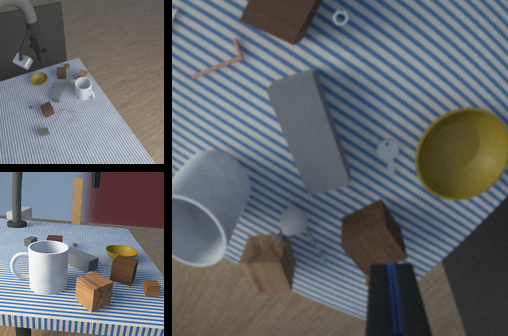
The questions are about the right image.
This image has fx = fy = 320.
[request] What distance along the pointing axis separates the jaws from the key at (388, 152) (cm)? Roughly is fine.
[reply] 21 cm
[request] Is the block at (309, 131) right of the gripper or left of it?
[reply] left
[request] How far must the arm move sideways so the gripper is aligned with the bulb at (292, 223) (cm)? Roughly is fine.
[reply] left 9 cm
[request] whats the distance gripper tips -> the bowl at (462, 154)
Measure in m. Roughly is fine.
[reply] 0.24 m
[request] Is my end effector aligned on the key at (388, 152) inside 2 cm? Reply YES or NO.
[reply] NO
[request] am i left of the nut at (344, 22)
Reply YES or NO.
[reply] NO
